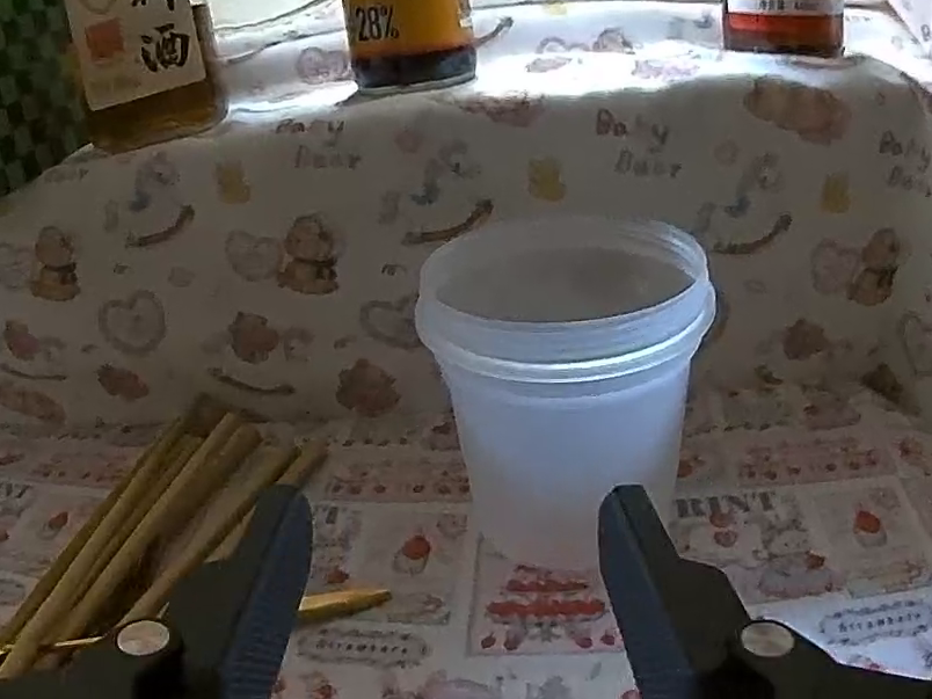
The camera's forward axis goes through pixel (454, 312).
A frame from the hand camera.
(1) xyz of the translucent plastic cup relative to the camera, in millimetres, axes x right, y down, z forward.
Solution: (28, 4, 191)
